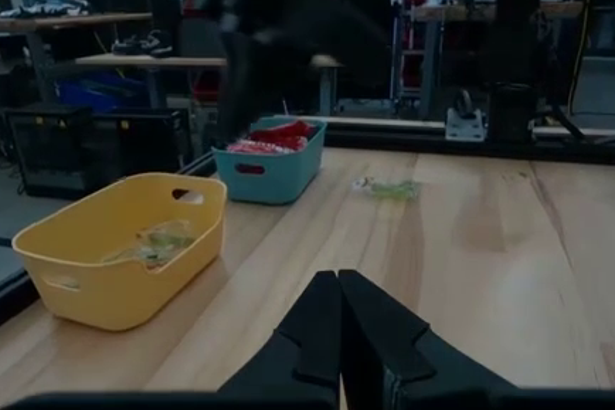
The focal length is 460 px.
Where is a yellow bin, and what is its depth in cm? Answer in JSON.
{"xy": [106, 294], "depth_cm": 29.0}
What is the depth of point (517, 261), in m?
0.37
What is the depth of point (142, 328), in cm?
31.2
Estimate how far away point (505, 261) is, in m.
0.38
